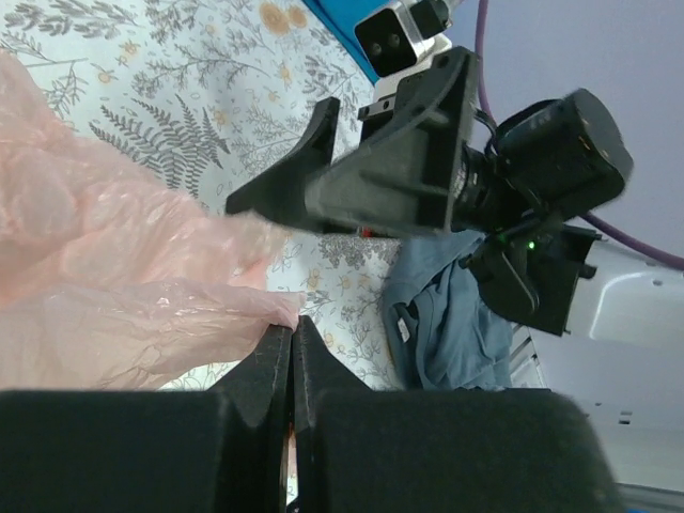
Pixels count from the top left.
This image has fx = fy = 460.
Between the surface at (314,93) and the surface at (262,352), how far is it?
48.1 centimetres
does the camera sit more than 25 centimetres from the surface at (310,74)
yep
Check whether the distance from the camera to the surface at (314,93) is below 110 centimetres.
yep
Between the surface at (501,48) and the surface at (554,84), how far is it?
9.2 centimetres
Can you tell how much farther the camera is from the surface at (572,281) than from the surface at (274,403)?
24.5 centimetres
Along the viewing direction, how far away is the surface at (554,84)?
65.0 centimetres
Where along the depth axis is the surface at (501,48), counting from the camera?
67.7 centimetres
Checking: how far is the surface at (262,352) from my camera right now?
10.5 centimetres
